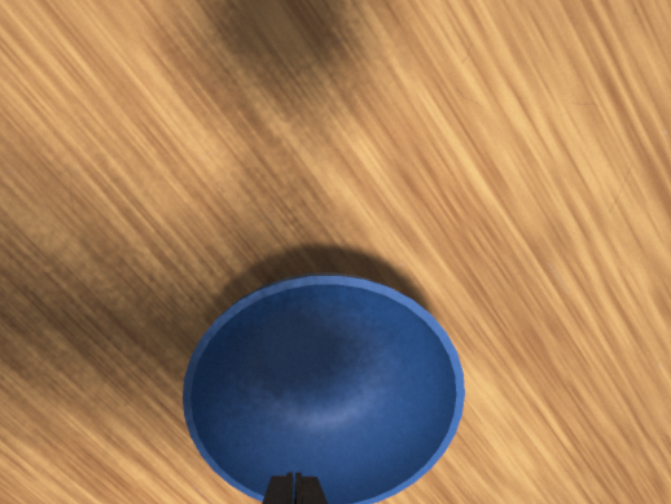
| approach-axis distance from fingertips to the bowl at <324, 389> | 8 cm. |
| sideways offset of point <404, 426> from fingertips | 5 cm right. |
| up-down alignment to point <171, 108>, tool frame | 9 cm up. |
| lens-to-point <329, 408> distance | 21 cm. |
| estimated depth of point <171, 108> | 17 cm. |
